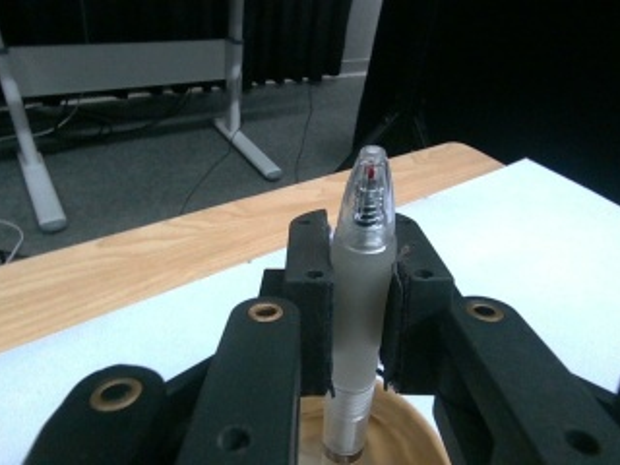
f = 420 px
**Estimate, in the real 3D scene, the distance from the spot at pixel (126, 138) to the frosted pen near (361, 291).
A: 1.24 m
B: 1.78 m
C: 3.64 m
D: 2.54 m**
B

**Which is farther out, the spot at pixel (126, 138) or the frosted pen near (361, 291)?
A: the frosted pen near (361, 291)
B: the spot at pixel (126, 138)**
B

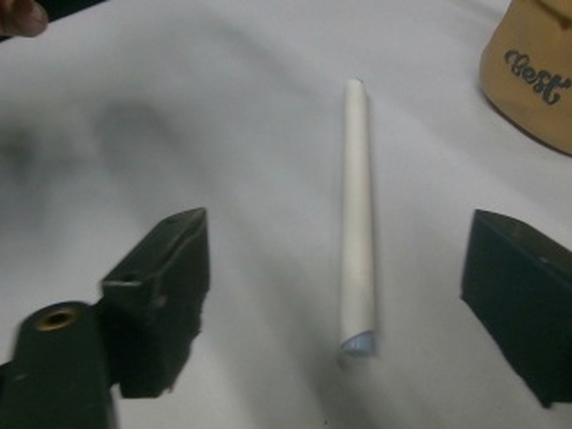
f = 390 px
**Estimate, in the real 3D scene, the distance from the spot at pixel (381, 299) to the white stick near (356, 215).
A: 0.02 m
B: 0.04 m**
B

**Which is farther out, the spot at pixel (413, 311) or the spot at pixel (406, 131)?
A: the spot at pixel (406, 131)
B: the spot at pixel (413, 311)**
A

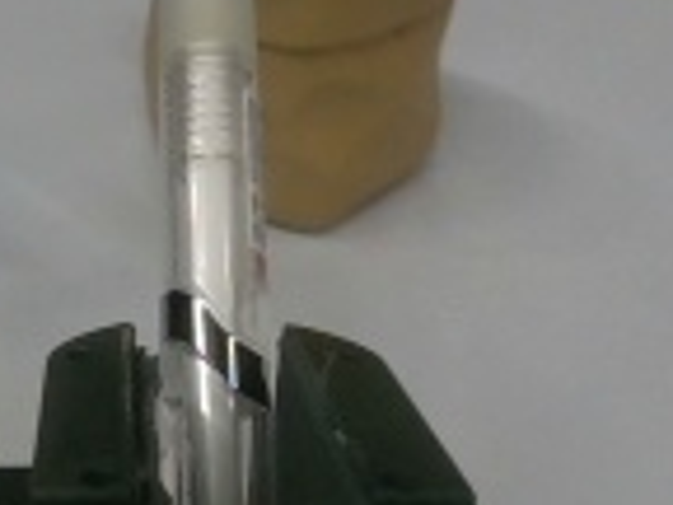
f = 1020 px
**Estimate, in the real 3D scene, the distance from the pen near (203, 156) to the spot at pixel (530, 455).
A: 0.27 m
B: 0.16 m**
B

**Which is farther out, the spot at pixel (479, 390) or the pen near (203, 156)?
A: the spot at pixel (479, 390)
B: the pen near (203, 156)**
A

